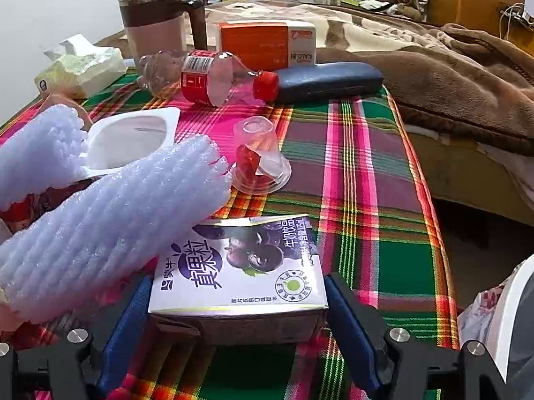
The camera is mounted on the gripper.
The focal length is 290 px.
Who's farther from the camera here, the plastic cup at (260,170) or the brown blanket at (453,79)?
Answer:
the brown blanket
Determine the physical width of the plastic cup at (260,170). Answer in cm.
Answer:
3.2 cm
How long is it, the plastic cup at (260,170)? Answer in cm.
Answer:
5.2 cm
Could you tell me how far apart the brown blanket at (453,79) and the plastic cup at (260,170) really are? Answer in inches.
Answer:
21.8 in
